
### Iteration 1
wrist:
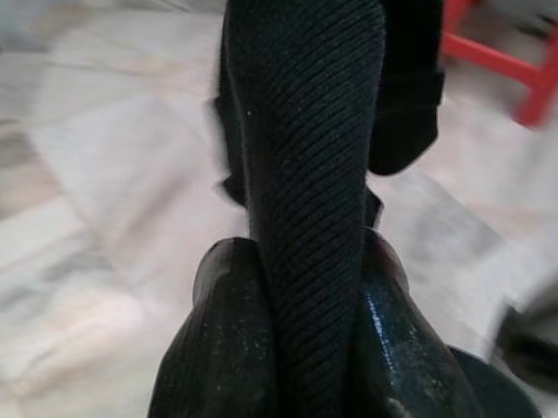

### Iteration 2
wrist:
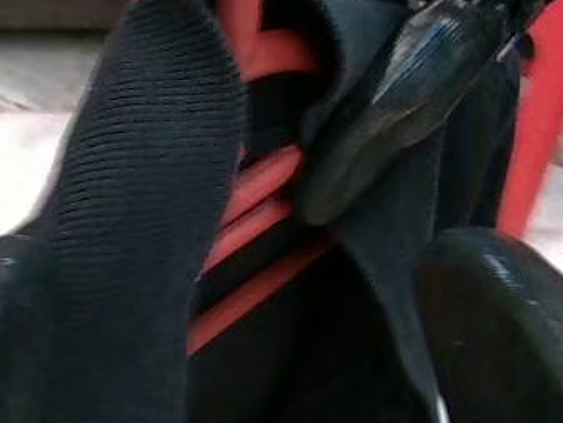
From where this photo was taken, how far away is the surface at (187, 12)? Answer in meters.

0.099 meters.

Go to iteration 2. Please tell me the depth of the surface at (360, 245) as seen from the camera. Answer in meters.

0.170 meters.

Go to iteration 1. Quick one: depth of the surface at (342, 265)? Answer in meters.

0.062 meters.

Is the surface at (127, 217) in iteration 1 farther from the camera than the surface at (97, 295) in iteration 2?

Yep.

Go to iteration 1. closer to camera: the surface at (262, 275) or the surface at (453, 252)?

The surface at (262, 275).

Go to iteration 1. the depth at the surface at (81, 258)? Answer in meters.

0.878 meters.

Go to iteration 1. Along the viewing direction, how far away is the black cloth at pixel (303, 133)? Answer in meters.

0.063 meters.

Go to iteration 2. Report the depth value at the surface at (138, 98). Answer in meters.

0.099 meters.

